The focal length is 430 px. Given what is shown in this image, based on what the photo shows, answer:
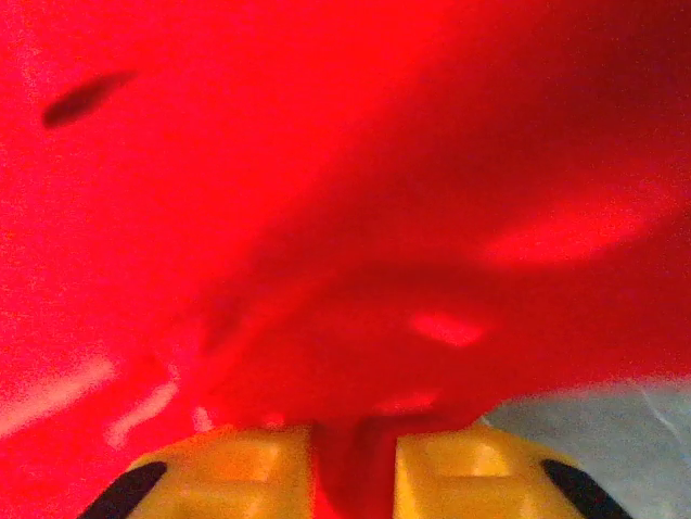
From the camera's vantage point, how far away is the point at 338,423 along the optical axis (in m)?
0.082

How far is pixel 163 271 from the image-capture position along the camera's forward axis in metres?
0.093

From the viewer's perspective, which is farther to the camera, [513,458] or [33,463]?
[33,463]

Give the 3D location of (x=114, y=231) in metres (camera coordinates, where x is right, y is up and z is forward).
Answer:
(-0.051, 0.006, 0.094)

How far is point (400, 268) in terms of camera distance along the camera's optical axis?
0.265 feet

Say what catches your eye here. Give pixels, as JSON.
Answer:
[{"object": "t-shirt", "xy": [323, 215]}]

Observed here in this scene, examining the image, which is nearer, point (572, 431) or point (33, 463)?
point (572, 431)

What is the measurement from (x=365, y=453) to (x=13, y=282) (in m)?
0.091

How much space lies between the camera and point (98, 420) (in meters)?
0.106

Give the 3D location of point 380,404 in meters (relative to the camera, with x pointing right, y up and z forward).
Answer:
(0.007, -0.028, 0.082)

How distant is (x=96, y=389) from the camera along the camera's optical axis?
10.5cm

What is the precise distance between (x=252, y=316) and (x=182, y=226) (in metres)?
0.024

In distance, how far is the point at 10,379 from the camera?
107 millimetres

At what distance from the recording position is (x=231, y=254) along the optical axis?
3.42 inches

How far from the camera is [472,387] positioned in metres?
0.080

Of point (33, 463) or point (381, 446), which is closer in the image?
point (381, 446)

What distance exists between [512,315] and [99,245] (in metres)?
0.090

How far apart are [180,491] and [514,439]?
5.3 centimetres
